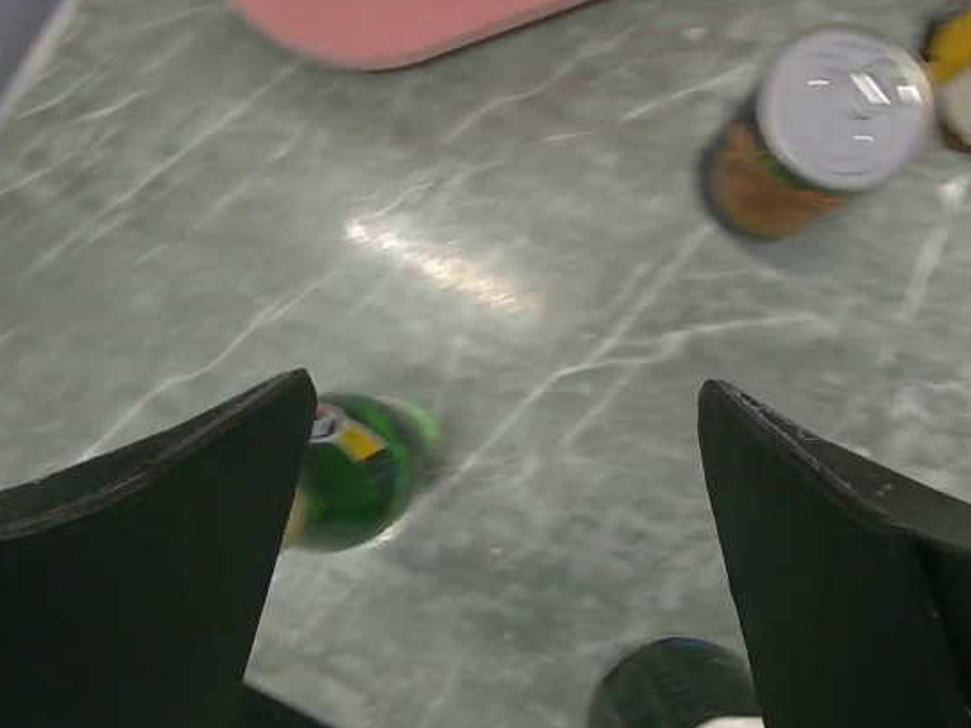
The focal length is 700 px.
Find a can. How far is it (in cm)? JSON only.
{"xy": [841, 110], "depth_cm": 29.4}
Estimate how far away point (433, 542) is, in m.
0.37
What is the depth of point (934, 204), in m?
0.40
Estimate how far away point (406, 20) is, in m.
0.38
